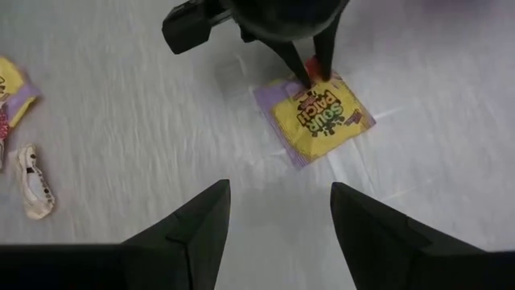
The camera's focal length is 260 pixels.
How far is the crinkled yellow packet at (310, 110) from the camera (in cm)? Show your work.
True size ≈ 7.3 cm
Edges: (275, 131), (348, 88)
Size in the image = sqrt((348 - 275)^2 + (131 - 88)^2) = 85 px
Distance = focal length * true size / size in the image = 260 * 7.3 / 85 = 22.3 cm
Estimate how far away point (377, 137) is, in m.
0.222
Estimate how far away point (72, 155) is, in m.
0.260
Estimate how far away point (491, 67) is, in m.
0.217
